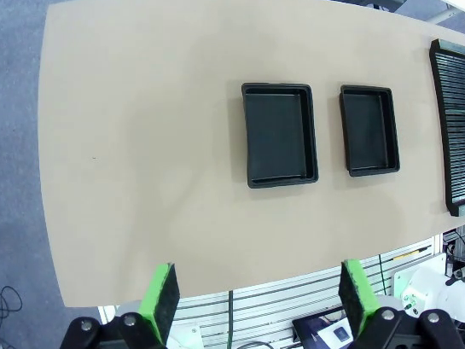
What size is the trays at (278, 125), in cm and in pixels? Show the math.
Actual size ≈ 19.0 cm
Edges: (276, 83), (283, 185)
Size in the image = √((283 − 276)² + (185 − 83)²) = 102 px
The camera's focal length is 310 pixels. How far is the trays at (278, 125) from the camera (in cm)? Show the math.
Depth = focal length × actual size ÷ size in the image = 310 × 19.0 ÷ 102 = 57.7 cm
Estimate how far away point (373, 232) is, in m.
0.66
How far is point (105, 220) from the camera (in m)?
0.50
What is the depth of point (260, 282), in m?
0.58
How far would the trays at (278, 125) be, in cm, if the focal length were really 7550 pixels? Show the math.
Depth = focal length × actual size ÷ size in the image = 7550 × 19.0 ÷ 102 = 1406.4 cm
